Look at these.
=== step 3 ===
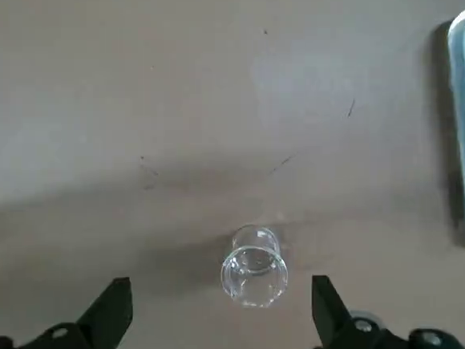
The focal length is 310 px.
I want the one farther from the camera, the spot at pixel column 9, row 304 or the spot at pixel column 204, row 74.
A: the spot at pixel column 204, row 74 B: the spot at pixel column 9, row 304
B

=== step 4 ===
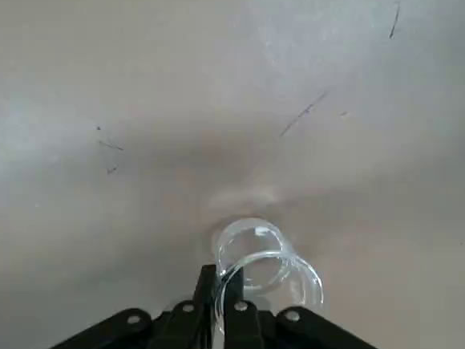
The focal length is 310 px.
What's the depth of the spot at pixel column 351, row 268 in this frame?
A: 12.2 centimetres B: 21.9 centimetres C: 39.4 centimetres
B

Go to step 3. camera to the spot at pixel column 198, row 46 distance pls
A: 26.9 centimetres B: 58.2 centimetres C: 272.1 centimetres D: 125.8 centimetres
A

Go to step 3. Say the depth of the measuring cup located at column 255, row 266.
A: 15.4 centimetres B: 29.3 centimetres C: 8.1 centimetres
B

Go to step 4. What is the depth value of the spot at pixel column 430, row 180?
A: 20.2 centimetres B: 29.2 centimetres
A

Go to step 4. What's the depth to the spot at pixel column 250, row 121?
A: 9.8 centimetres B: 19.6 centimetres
B

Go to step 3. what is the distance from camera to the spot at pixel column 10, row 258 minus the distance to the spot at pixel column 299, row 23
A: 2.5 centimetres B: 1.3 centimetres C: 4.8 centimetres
C

